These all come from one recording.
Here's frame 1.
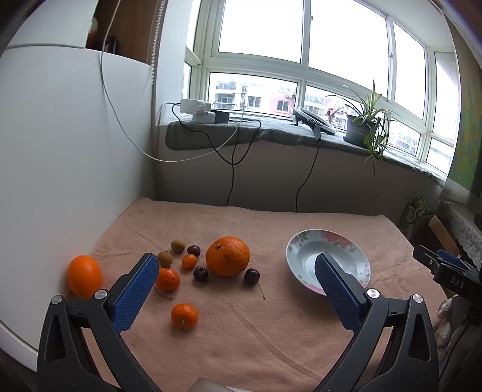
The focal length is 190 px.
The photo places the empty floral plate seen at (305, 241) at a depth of 36 cm.
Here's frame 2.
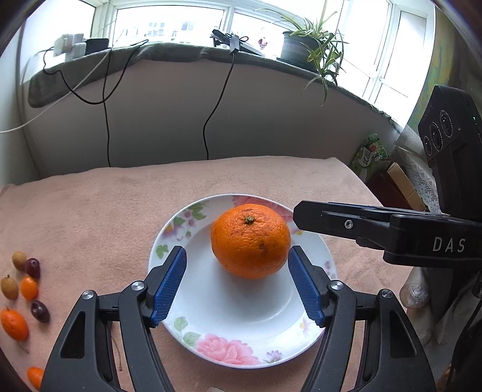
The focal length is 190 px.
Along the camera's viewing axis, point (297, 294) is 16 cm out.
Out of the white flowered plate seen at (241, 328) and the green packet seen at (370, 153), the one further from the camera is the green packet.
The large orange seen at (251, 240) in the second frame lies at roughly 14 cm from the camera.
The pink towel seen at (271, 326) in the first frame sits 22 cm from the camera.
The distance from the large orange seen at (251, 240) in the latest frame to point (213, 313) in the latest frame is 7 cm.
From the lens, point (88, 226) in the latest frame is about 17 cm away.
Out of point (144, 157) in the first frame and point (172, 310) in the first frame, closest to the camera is point (172, 310) in the first frame.
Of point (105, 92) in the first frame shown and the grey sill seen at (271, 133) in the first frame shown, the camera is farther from the grey sill seen at (271, 133) in the first frame shown.
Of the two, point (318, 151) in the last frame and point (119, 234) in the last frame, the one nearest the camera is point (119, 234) in the last frame.
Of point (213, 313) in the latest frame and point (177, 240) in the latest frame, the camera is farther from point (177, 240) in the latest frame.
